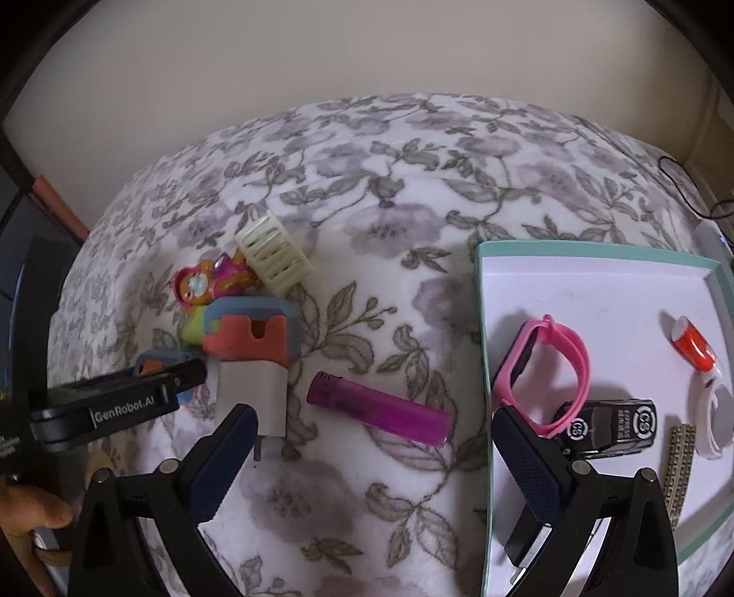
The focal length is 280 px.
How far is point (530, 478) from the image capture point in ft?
0.233

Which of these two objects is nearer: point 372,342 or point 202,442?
point 202,442

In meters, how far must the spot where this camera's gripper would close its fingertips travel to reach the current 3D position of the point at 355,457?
0.042

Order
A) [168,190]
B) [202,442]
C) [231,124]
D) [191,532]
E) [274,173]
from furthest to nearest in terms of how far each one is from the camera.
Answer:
[231,124]
[168,190]
[274,173]
[202,442]
[191,532]

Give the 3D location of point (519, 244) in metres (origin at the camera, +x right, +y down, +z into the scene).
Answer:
(0.088, -0.047, 0.147)

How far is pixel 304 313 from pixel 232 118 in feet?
1.635

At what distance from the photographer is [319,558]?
0.120m

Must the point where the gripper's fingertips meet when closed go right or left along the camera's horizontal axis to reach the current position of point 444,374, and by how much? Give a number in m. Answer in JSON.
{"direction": "right", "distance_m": 0.040}

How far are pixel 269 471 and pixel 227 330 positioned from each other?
93 millimetres

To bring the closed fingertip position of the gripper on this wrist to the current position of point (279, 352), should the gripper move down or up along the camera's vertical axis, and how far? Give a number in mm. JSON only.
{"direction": "up", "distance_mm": 20}

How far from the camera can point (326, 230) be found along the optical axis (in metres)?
0.215

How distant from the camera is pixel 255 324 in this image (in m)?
0.165

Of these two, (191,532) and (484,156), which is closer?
(191,532)

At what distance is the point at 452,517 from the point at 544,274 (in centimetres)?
16.1

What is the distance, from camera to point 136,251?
0.940 ft

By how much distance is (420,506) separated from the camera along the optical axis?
0.127 meters

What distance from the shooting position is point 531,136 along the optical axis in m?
0.233

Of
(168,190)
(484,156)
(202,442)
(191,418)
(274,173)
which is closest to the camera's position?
(202,442)

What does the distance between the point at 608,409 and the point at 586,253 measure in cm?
10.2

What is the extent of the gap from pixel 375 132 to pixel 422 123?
0.056m

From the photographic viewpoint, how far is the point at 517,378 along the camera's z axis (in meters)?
0.132

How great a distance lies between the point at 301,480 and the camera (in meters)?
0.143

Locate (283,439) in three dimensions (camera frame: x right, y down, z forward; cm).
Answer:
(-5.4, 7.0, 15.5)

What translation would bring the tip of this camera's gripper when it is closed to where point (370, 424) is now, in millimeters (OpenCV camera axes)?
(-2, 17, 15)

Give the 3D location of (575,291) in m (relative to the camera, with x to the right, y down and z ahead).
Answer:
(0.137, -0.022, 0.154)

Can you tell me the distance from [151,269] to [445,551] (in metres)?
0.382
